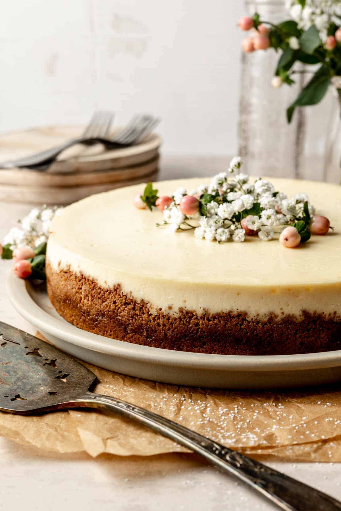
How long is the flower garnish on cake @ (237, 210) at its longest point (centimetres)?
=> 13.9 centimetres
In the real world, how long is the green leaf @ (312, 91) (centimetres)?
=> 5.8 centimetres
Where along the depth axis is the green leaf @ (312, 91), counting from the camera (centimetres)?
=> 85.6 centimetres
What distance separates the flower garnish on cake @ (237, 210) from the camera (centimetres)?
=> 67.0 centimetres
Any idea how far the flower garnish on cake @ (237, 210) is from the green leaf @ (312, 91) (centimetres)?
=> 23.2 centimetres
